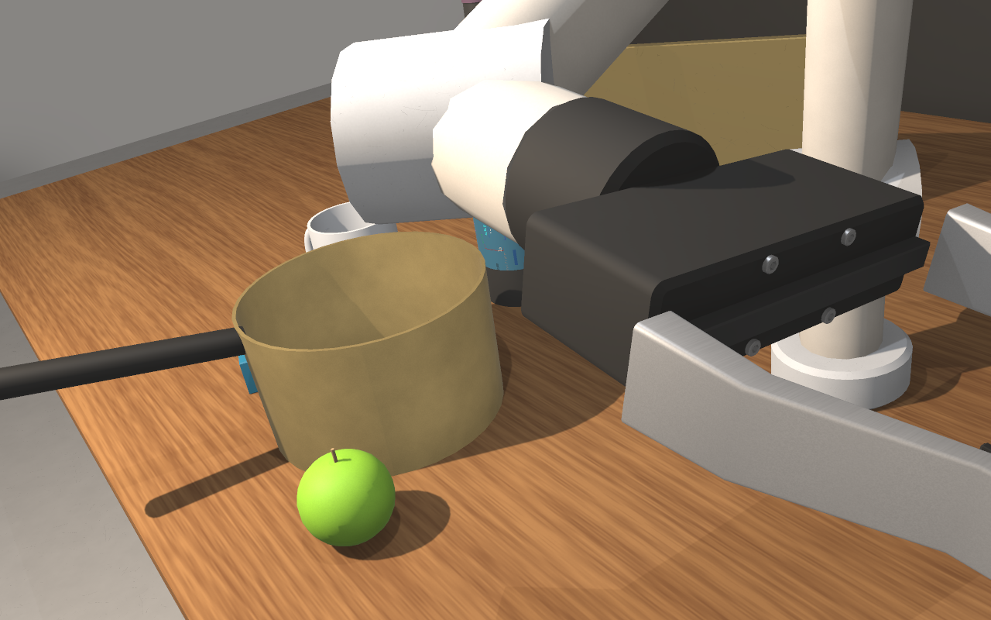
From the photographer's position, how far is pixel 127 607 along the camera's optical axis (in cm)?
159.9

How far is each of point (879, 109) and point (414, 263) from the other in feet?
1.311

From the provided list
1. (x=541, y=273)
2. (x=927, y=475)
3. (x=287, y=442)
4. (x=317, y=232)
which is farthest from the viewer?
(x=317, y=232)

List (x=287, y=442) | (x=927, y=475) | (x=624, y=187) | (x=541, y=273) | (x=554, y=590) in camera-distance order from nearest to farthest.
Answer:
1. (x=927, y=475)
2. (x=541, y=273)
3. (x=624, y=187)
4. (x=554, y=590)
5. (x=287, y=442)

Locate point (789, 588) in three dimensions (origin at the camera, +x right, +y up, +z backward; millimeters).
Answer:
(169, -160, -509)

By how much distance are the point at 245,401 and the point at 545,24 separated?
1.786ft

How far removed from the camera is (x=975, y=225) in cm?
26.1

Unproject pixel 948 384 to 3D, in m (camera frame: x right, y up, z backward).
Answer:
(0.335, -0.055, -0.653)

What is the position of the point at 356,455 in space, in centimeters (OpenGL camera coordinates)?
(-9.3, -9.7, -58.9)

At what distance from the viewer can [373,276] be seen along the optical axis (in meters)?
0.793

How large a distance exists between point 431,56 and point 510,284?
1.723ft

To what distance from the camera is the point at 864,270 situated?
0.251m

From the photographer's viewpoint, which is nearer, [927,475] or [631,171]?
[927,475]

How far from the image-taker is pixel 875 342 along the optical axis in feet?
2.100

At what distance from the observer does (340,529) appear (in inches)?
22.34

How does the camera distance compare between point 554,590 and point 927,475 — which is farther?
point 554,590

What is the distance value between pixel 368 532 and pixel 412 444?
0.089 metres

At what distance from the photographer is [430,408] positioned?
64.3 cm

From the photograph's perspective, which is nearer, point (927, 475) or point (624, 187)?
point (927, 475)

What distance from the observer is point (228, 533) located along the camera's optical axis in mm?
629

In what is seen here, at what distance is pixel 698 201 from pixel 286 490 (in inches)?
19.26

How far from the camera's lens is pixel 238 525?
0.635 meters

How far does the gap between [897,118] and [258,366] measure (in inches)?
18.28
